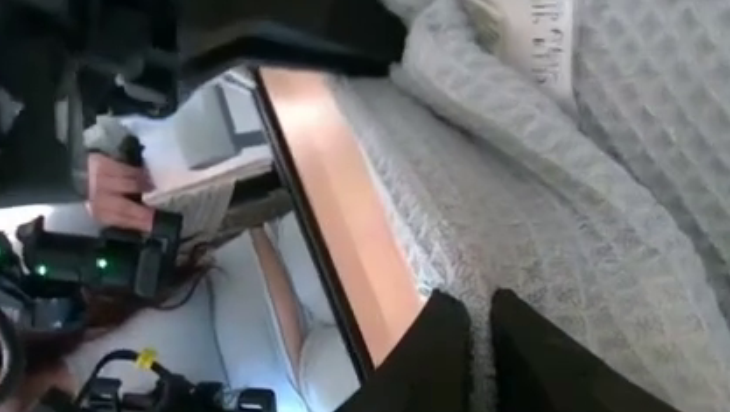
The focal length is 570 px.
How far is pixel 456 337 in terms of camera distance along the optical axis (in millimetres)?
78

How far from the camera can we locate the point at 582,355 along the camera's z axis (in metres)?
0.071

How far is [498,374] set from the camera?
0.087 metres

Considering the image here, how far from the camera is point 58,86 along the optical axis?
0.555 ft

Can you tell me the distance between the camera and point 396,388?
6.5 cm

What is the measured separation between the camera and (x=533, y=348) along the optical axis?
75 mm

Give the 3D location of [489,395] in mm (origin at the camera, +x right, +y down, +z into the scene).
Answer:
(21, 32, 94)

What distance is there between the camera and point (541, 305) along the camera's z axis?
104 mm

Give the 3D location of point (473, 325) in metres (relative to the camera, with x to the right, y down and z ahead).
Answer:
(0.019, 0.020, 0.096)

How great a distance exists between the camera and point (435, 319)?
0.085 metres

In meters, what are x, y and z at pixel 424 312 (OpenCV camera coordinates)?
(0.009, 0.017, 0.088)

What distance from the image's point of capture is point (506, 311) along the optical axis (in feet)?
0.288
